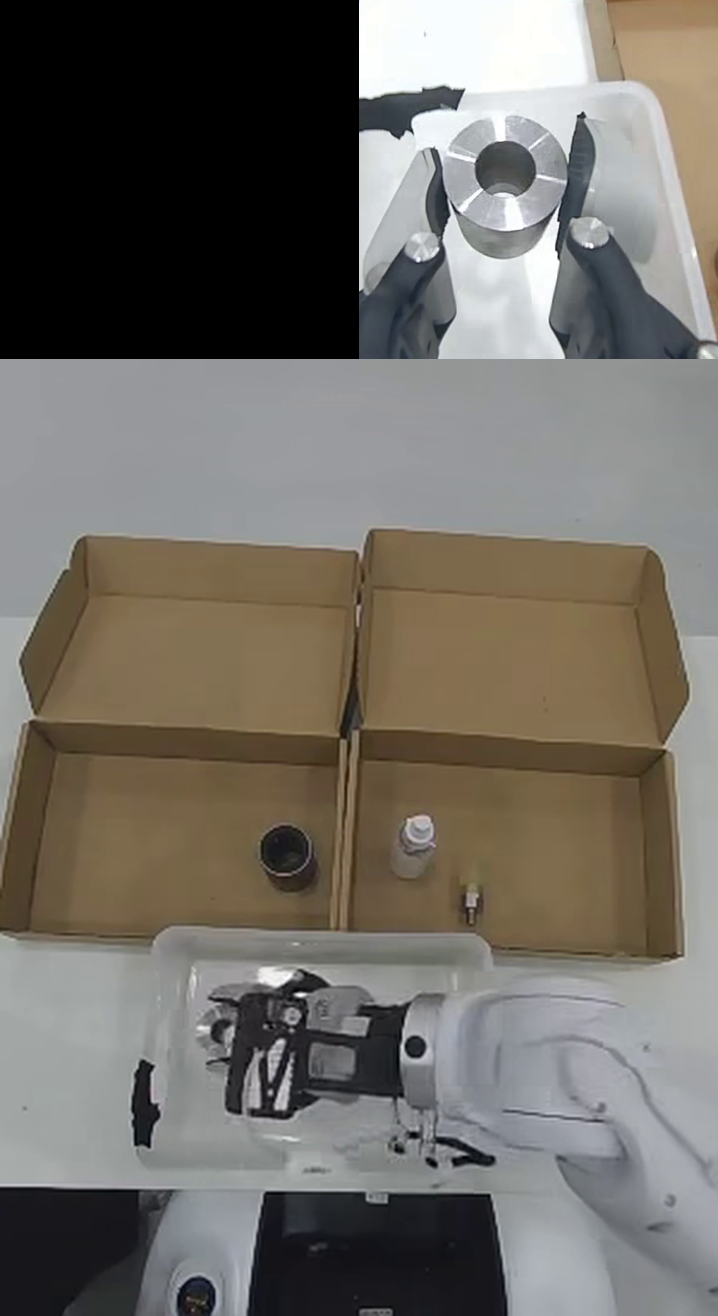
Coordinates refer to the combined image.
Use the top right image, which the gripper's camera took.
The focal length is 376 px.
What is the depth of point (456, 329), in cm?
25.9
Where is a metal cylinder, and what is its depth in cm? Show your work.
Location: (504, 209)
Endpoints: (447, 196), (566, 176)
Size in the image = √((566 − 447)² + (196 − 176)²) = 121 px
Real size ≈ 3.6 cm
Distance from the camera = focal length × real size / size in the image = 376 × 3.6 / 121 = 11.2 cm
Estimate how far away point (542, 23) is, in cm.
36.2
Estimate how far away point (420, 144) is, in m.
0.255
